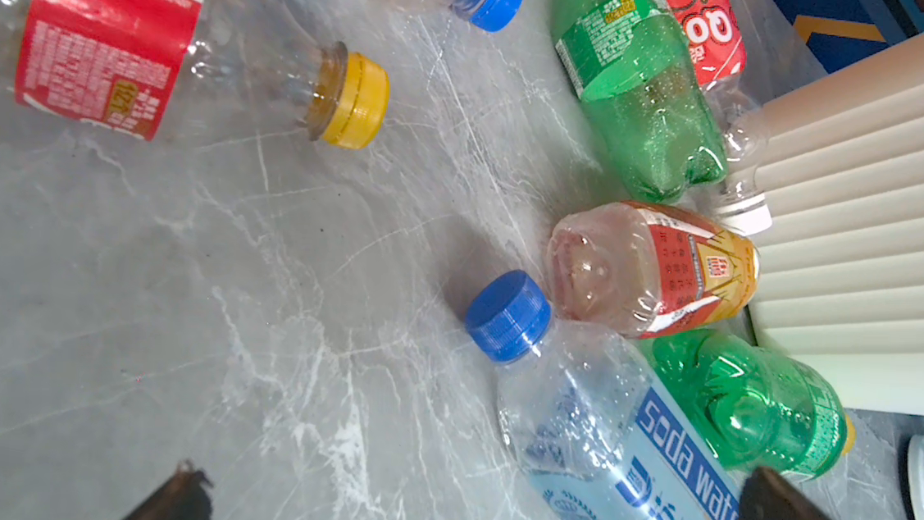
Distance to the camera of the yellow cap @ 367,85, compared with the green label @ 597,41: closer.
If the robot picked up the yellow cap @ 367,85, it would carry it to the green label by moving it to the right in the frame.
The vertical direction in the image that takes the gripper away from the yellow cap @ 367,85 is down.
